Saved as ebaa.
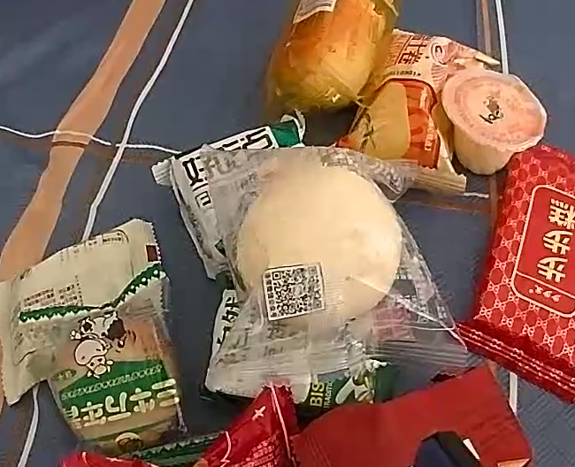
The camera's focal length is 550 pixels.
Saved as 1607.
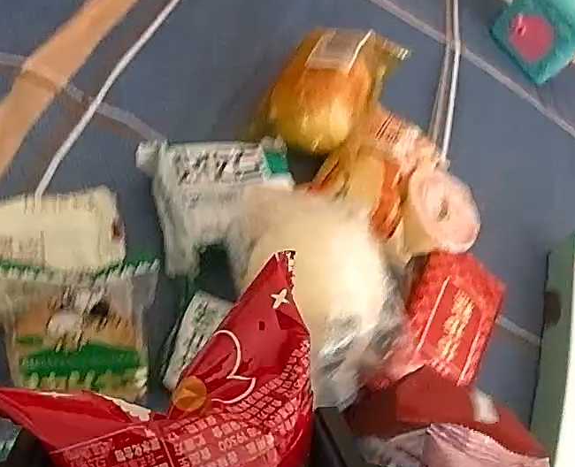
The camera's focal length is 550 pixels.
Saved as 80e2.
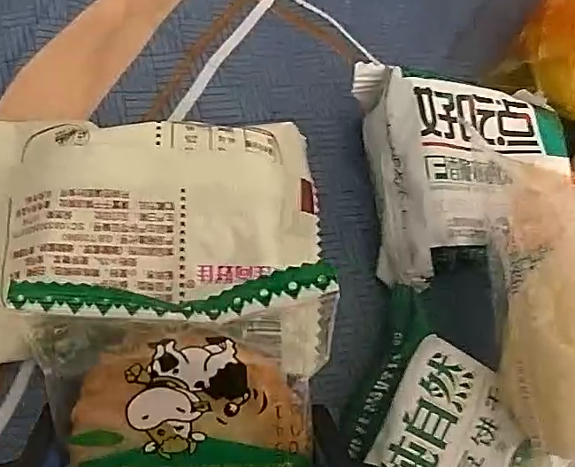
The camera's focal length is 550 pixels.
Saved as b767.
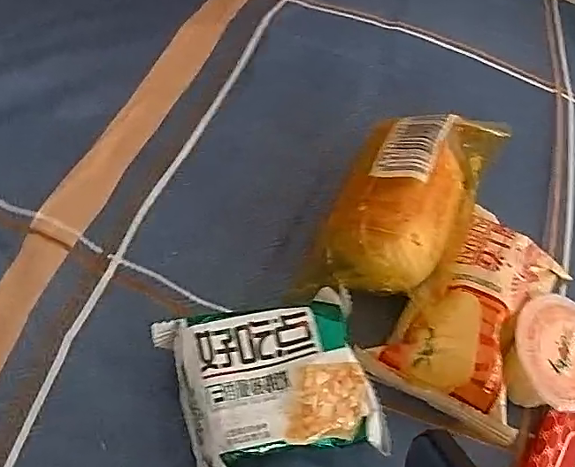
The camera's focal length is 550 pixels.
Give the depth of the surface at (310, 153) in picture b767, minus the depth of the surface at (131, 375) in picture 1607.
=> 8.5 cm
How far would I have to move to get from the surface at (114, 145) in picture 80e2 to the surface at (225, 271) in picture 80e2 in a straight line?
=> around 3.8 cm
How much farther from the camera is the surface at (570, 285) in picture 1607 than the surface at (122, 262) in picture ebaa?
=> 8.8 cm
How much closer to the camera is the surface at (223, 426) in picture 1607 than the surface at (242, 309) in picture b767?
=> 13.2 cm
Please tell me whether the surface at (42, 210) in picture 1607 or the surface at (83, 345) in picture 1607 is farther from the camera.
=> the surface at (42, 210) in picture 1607
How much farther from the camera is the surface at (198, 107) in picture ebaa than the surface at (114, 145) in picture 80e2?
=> 16.6 cm
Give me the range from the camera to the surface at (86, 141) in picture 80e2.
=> around 11.8 cm
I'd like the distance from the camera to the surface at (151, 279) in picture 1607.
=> around 19.7 cm
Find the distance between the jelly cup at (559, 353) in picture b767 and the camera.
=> around 18.7 cm
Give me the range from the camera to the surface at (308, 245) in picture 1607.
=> around 19.7 cm
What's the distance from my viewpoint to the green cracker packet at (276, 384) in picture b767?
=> around 17.8 cm
